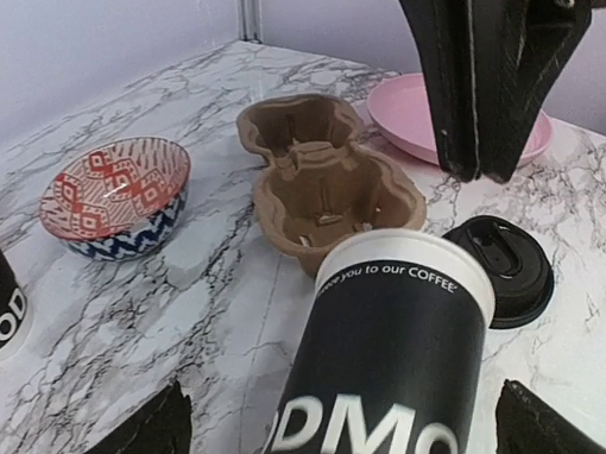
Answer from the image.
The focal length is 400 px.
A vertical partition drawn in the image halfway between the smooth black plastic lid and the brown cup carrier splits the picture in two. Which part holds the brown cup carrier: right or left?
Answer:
left
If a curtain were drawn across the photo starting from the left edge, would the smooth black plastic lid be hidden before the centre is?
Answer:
no
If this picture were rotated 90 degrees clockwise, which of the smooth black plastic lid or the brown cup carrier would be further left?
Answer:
the smooth black plastic lid
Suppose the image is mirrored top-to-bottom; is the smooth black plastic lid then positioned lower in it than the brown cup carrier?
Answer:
no
